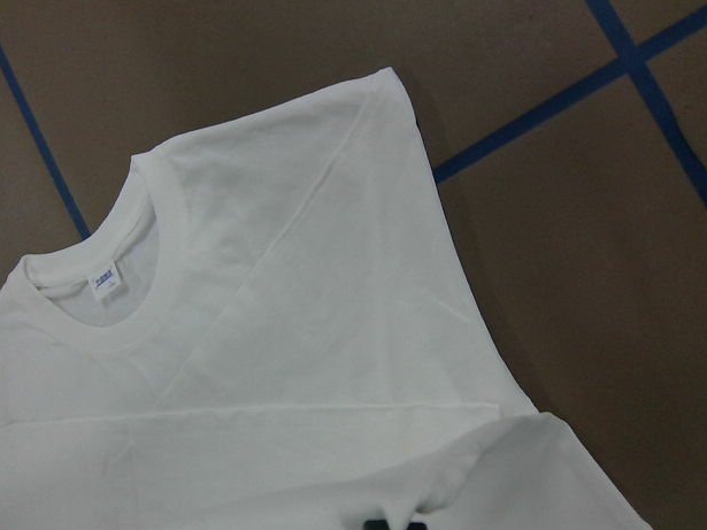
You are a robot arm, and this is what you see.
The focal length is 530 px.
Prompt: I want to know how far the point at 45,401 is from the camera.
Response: Looks like 45.3 cm.

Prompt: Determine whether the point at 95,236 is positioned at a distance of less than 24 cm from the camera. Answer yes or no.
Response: no

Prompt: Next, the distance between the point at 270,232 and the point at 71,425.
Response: Straight line: 24.8 cm.

